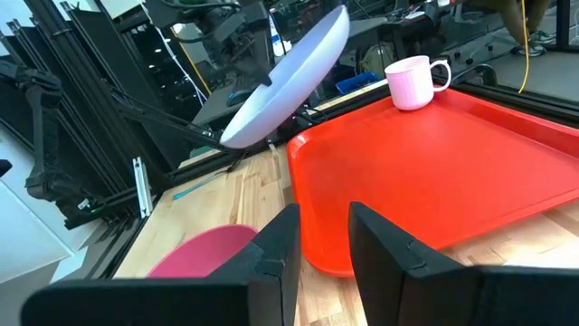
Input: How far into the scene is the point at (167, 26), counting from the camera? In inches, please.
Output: The depth is 18.7 inches.
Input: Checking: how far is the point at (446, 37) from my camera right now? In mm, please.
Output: About 3019 millimeters.
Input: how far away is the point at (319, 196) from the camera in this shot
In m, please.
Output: Depth: 0.471 meters.
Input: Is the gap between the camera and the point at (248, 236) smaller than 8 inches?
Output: nope
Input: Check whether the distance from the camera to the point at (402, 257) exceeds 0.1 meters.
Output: nope
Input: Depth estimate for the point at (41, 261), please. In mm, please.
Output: Its depth is about 2535 millimeters.
